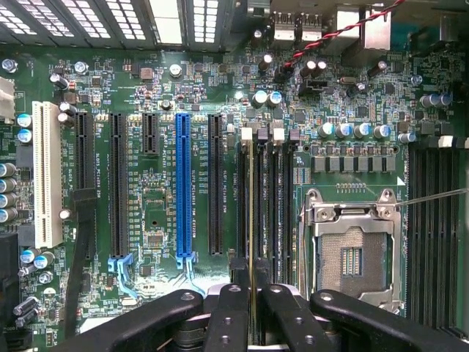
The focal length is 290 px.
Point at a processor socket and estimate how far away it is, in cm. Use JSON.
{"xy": [352, 252], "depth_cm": 20.5}
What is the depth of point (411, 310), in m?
0.211
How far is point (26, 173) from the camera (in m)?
0.181
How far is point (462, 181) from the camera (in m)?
0.214
